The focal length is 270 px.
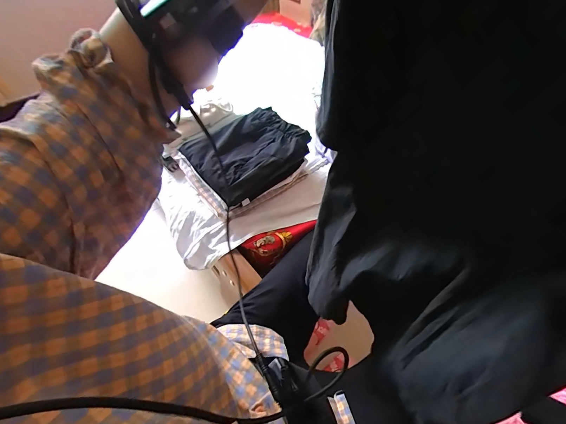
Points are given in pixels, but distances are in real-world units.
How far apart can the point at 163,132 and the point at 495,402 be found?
0.442 meters

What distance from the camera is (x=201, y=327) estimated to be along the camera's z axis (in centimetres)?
36.8

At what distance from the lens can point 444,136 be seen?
40.9 cm

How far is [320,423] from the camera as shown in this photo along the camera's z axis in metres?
0.372

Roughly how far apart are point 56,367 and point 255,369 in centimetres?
22.3

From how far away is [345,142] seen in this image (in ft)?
1.353

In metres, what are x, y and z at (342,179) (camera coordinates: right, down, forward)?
(0.098, -0.055, 0.450)

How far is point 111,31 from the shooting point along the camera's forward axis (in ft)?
0.711

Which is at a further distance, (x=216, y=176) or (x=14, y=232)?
(x=216, y=176)

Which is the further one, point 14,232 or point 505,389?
point 505,389

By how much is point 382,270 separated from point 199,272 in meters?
0.829

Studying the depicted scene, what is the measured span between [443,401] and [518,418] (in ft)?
0.904

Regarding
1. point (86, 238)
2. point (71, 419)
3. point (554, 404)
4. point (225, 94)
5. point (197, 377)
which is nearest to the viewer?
point (71, 419)

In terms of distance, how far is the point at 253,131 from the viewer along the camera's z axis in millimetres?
757

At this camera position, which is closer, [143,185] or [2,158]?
[2,158]

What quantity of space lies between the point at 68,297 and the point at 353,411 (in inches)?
19.55

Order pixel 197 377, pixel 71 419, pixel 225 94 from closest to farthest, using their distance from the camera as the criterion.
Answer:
1. pixel 71 419
2. pixel 197 377
3. pixel 225 94

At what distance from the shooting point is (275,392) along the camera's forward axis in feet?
1.000

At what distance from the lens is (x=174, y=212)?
0.792 meters

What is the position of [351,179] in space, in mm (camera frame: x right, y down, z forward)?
(113, -54, 448)

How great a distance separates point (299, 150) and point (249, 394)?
56.4 cm

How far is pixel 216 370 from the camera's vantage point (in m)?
0.293

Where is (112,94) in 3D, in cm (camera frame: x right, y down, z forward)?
(-14.0, -9.7, 22.4)
